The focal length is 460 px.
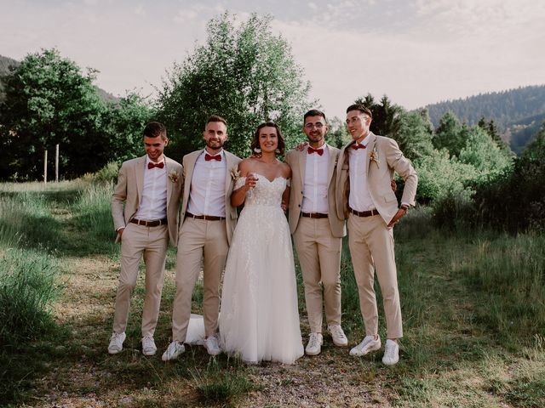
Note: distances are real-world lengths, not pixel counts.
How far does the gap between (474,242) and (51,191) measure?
14.0 metres

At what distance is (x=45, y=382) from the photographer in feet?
13.0

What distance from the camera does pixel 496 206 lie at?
11281 mm

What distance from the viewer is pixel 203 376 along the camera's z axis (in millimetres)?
3949

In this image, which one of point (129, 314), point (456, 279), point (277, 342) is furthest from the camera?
point (456, 279)

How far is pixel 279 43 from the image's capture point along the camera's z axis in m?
19.5

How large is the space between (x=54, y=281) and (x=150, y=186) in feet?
9.94

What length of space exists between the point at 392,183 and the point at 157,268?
2.48 m

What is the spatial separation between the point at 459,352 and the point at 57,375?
385 centimetres

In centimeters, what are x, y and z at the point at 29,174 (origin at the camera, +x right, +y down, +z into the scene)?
(-1752, -212, 3341)

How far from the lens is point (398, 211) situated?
14.3ft

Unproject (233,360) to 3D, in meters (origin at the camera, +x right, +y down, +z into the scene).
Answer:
(-0.36, 1.48, 4.36)

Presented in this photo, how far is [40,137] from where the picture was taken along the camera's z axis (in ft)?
108

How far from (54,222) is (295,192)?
8081 mm

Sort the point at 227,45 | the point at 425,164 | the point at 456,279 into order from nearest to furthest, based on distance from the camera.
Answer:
the point at 456,279 → the point at 227,45 → the point at 425,164

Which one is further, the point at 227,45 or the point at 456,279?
the point at 227,45

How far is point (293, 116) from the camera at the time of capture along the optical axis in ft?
64.1

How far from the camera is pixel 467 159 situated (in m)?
44.7

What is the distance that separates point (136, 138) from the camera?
111 ft

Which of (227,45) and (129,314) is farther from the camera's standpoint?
(227,45)

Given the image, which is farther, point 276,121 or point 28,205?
point 276,121

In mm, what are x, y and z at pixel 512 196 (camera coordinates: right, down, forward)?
(5738, -173, 11094)

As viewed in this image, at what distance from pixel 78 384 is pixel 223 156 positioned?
2403 millimetres
